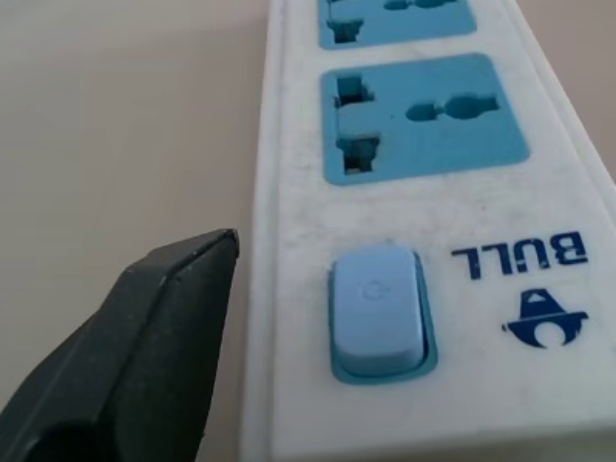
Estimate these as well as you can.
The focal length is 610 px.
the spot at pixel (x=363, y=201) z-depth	3.6 in
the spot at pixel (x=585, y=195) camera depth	3.3 in
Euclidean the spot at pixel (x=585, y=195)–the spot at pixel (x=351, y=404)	1.8 in
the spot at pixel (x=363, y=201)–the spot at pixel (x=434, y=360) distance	1.1 in
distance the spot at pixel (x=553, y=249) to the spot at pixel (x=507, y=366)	0.7 in
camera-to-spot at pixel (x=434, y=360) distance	2.8 in
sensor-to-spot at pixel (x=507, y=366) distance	2.7 in
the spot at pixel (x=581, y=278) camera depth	2.9 in
